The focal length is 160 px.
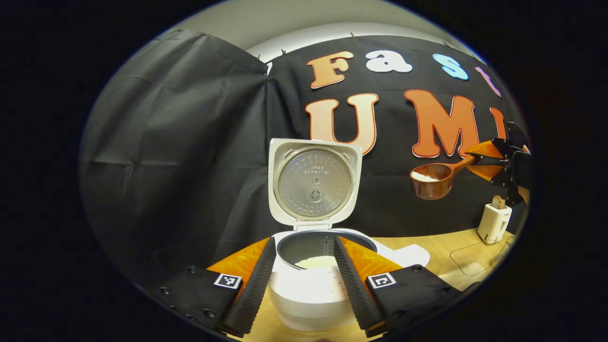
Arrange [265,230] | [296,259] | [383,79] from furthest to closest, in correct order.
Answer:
[265,230]
[383,79]
[296,259]

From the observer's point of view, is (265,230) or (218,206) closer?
(218,206)

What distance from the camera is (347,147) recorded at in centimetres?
36.3

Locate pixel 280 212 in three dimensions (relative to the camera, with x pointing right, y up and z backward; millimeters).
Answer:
(-56, -107, -359)

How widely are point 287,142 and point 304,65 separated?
2.490 feet

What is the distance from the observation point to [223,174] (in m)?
0.596

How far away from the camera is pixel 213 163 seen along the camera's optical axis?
560 millimetres

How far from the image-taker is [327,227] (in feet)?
1.278

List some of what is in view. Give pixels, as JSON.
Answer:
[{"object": "pale wooden tabletop", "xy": [441, 256]}]

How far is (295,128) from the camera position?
741mm

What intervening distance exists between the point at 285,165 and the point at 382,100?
1.572 ft

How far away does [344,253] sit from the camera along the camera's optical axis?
0.107 metres

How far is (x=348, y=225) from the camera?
0.615m

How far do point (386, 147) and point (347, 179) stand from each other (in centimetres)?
24.8

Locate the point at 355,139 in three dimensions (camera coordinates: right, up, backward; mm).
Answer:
(197, 149, -547)

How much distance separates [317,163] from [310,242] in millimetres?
228

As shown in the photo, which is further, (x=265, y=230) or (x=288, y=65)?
(x=288, y=65)

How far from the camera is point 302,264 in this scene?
12.94 inches
